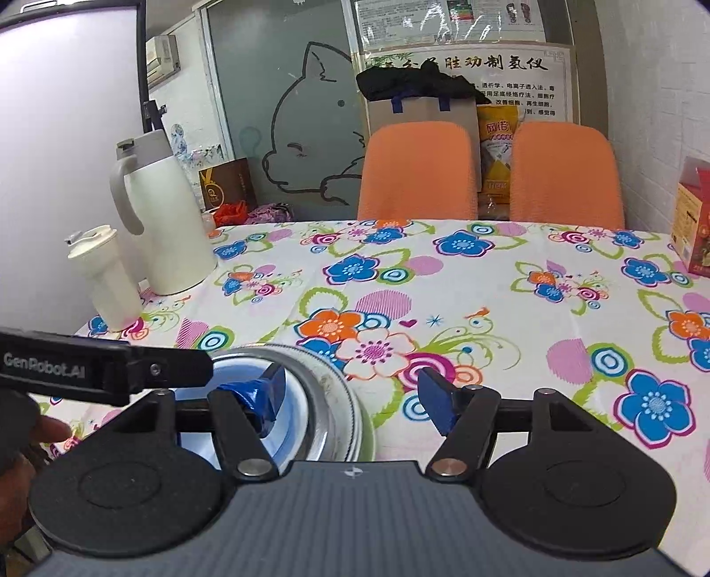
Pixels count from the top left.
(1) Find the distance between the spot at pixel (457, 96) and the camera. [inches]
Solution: 40 inches
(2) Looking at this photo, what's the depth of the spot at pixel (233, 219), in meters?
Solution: 1.51 meters
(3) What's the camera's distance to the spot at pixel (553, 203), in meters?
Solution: 0.81 meters
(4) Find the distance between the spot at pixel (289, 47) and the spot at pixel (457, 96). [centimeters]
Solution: 88 centimeters
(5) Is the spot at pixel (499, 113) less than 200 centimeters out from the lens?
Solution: yes
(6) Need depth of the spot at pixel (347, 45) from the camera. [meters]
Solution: 1.19 meters
